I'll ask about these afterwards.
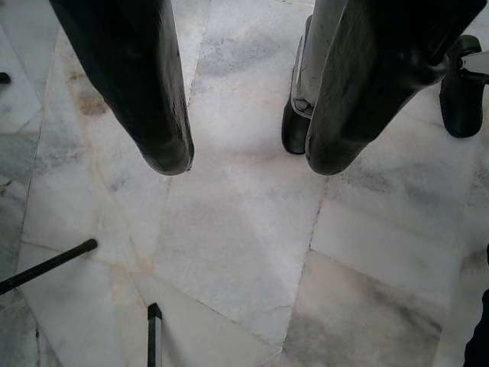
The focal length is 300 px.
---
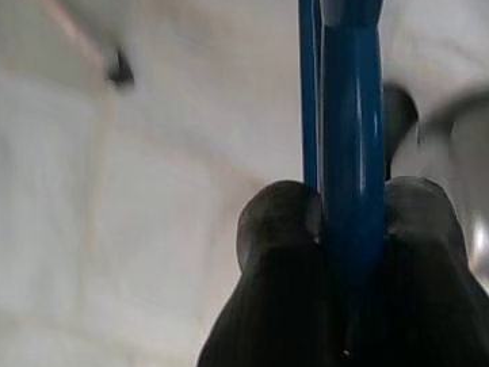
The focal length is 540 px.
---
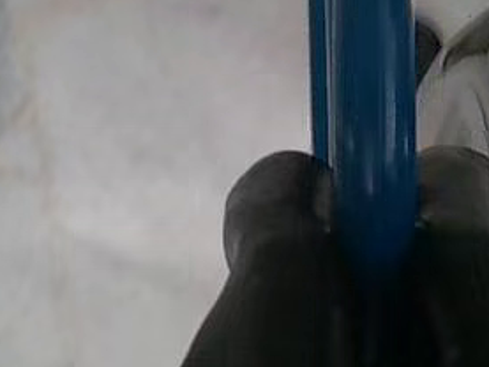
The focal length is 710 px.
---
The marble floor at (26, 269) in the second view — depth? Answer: About 27.3 inches.
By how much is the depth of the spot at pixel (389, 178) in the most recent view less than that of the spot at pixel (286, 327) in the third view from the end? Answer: 21.9 inches.
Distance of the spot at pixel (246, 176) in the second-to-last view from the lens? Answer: About 24.3 inches.
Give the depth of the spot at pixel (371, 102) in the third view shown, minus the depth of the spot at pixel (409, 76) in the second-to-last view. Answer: -19.4 inches.
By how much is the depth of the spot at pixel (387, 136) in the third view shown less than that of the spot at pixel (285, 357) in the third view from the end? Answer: 22.0 inches.
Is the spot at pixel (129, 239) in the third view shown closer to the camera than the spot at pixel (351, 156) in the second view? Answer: No.
